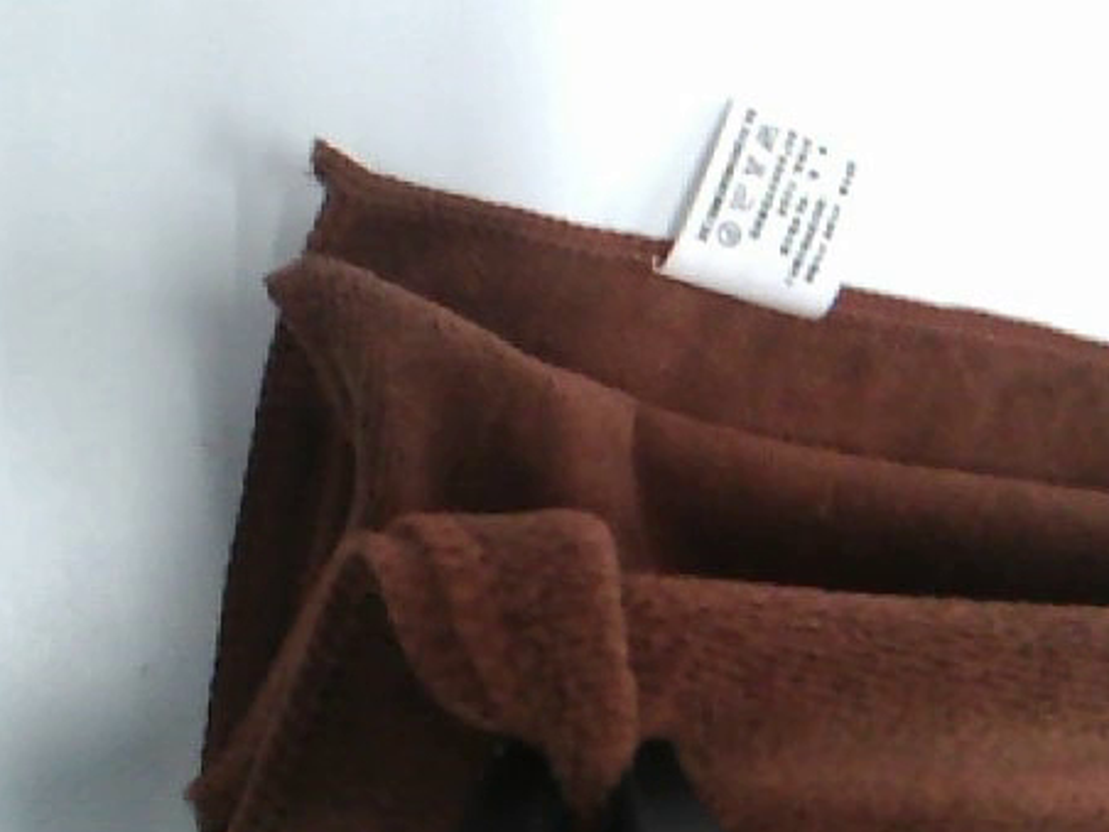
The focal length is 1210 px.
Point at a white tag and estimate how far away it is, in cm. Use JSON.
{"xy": [771, 207], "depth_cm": 19.3}
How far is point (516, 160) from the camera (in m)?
0.183
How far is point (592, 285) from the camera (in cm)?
17.7
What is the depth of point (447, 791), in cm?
12.4
